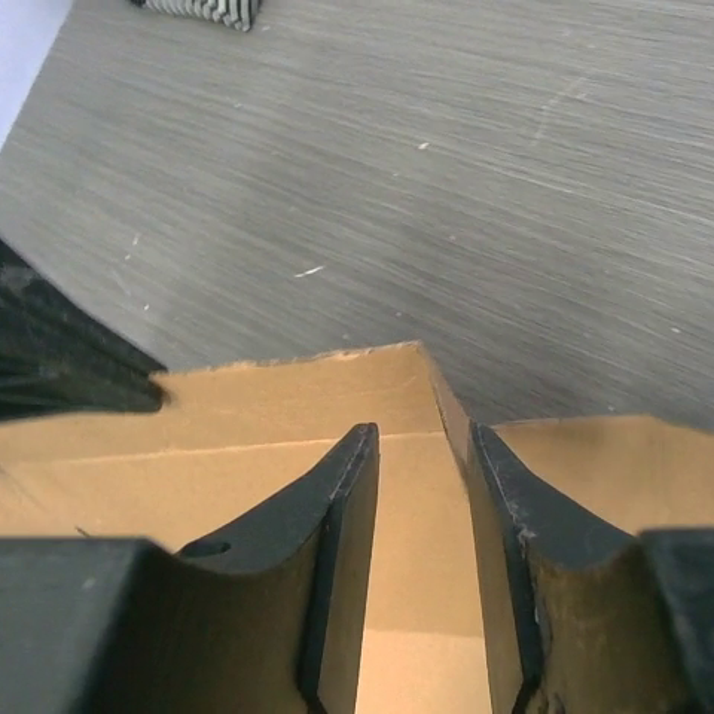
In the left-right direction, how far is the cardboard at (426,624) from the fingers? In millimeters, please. right 2 mm
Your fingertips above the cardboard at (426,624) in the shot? yes
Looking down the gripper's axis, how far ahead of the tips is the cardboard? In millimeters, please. 22 mm
